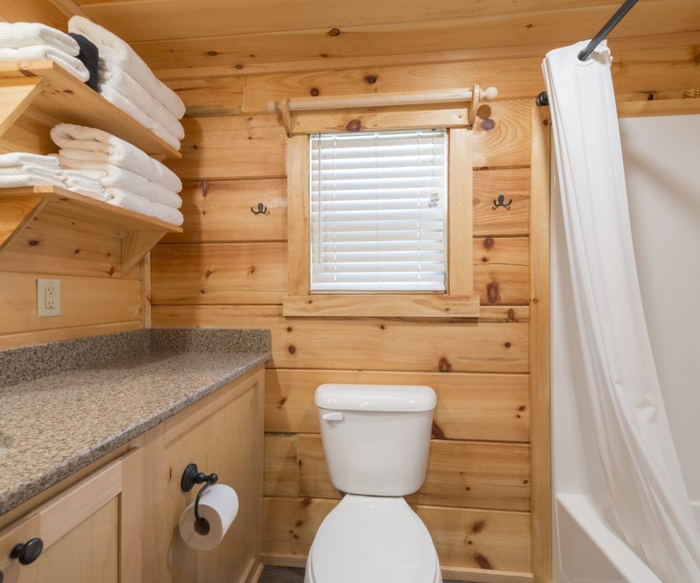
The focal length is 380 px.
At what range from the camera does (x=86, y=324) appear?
1255mm

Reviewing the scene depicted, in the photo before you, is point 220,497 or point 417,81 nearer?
point 220,497

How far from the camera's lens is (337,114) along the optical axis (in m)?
1.43

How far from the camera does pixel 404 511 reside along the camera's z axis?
1173 millimetres

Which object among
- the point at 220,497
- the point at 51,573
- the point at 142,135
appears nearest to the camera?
the point at 51,573

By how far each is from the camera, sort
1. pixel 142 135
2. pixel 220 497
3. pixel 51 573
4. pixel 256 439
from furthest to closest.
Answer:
pixel 256 439, pixel 142 135, pixel 220 497, pixel 51 573

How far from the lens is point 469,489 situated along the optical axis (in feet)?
4.65

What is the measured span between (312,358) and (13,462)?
100 centimetres

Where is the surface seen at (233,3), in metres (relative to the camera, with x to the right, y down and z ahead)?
(-0.37, -0.93, 1.21)

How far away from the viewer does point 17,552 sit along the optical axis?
1.62 feet

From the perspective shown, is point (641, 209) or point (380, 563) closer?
point (380, 563)

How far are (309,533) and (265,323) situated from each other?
33.2 inches

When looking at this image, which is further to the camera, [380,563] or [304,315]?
[304,315]

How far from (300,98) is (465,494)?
1.62m

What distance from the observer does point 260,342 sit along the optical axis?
4.90 feet

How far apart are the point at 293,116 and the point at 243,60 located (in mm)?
312

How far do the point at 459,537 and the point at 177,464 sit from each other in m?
1.10

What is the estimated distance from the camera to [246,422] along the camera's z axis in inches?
51.6

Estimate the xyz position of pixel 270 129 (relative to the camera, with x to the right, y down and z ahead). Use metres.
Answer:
(-0.32, -0.65, 1.50)

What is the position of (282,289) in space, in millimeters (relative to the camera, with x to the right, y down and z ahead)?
(-269, -7, 1501)

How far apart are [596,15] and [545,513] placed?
1.73 meters

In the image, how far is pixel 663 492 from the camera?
96 cm

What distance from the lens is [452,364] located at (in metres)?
1.42
